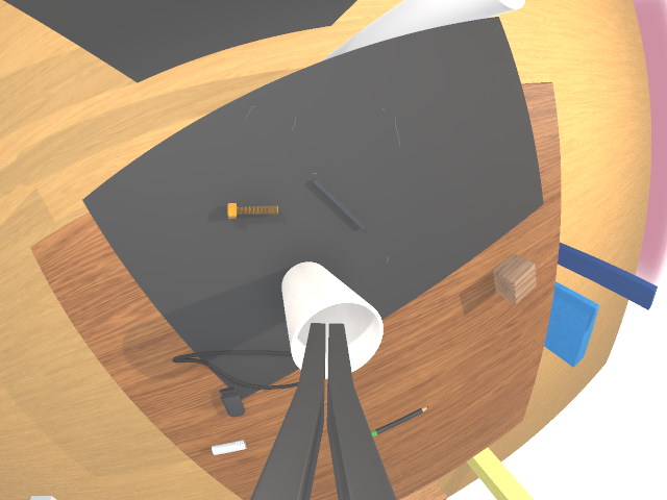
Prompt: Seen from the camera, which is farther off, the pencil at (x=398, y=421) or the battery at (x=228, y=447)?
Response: The pencil is further.

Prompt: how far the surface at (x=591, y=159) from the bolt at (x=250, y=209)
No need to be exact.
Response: About 262cm apart.

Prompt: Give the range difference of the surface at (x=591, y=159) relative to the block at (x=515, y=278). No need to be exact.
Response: The gap is 136cm.

